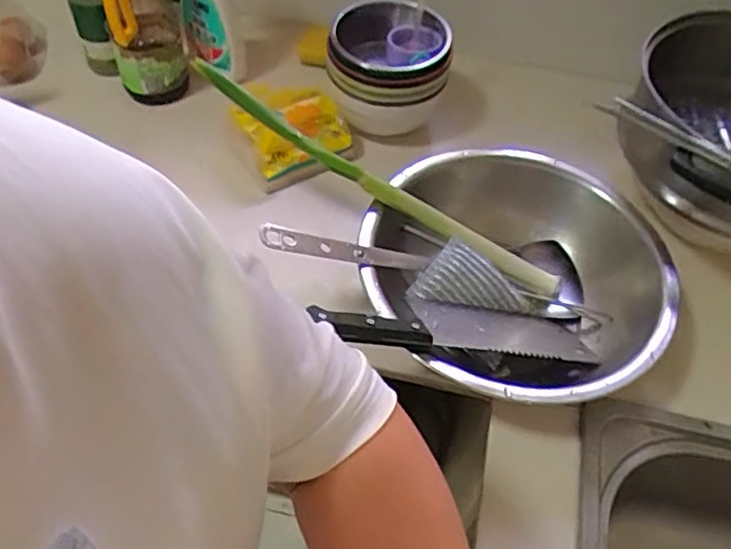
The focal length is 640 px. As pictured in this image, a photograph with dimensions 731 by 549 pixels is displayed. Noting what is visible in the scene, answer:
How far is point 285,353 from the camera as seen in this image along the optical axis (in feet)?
0.947

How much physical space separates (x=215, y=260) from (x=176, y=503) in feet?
0.309

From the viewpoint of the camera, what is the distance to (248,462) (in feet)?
0.866

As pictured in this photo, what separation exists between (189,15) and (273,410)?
2.233 ft

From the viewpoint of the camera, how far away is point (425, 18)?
2.389 feet

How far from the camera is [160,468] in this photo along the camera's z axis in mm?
234

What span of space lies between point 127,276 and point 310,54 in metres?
0.793

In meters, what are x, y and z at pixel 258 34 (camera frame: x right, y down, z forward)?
(-0.175, -0.394, 1.043)

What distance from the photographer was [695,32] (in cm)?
68.6

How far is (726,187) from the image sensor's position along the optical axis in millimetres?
578

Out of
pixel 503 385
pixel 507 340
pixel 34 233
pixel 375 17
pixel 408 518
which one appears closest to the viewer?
pixel 34 233

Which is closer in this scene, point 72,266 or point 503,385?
point 72,266

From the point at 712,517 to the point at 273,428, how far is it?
55.7 centimetres

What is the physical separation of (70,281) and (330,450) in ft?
0.479

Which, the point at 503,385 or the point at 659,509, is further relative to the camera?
the point at 659,509

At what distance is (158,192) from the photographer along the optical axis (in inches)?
9.95

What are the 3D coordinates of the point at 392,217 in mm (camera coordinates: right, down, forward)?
(29, -60, 678)

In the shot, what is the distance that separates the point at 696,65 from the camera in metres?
0.740

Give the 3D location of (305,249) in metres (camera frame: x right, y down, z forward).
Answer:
(-0.053, -0.022, 0.569)

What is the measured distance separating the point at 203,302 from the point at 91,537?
0.298 feet

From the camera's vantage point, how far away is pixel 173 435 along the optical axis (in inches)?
9.37

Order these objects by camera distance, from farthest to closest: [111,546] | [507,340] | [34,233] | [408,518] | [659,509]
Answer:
[659,509], [507,340], [408,518], [111,546], [34,233]
